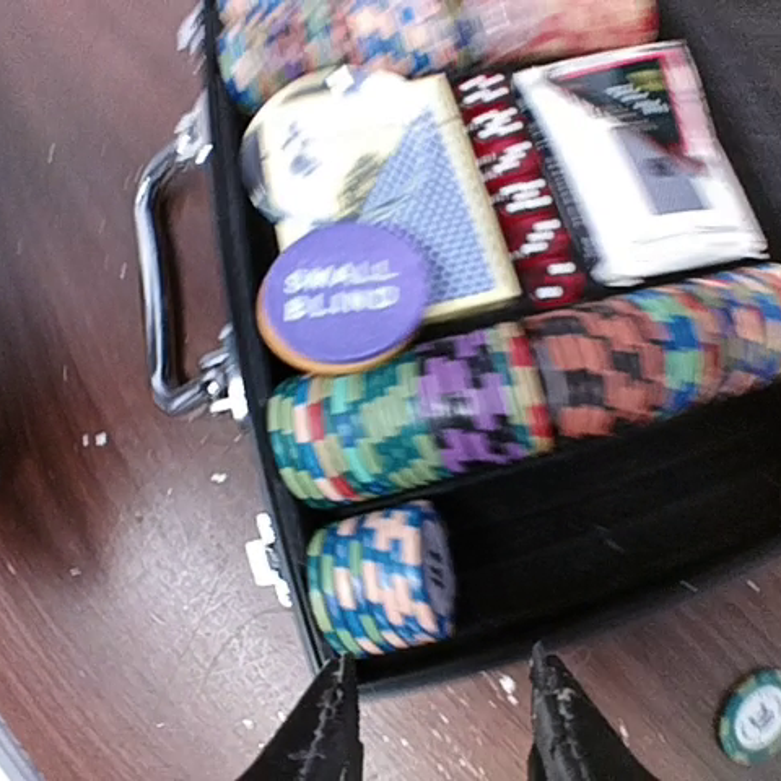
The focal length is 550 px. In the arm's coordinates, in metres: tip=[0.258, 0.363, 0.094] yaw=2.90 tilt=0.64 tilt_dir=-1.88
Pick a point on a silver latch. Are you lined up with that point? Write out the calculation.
Silver latch: at (262, 557)
Going straight down, the gripper lands at: (437, 633)
Offset right in the image ≈ -0.048 m
Offset up in the image ≈ 0.019 m
Image right, in the arm's axes = (cos(yaw), sin(yaw)) = (cos(2.90), sin(2.90)) = (-0.971, 0.239)
Image up, in the arm's axes = (-sin(yaw), cos(yaw)) = (-0.239, -0.971)
Move = offset right × image right + offset up × image up = -0.048 × (-0.971, 0.239) + 0.019 × (-0.239, -0.971) = (0.042, -0.030) m
New position = tip + move = (0.258, 0.363) + (0.042, -0.030) = (0.300, 0.333) m
Distance to move = √(0.042² + (-0.030)²) = 0.052 m
Lined up (within 0.02 m)? 0.052 ≥ 0.02, so no
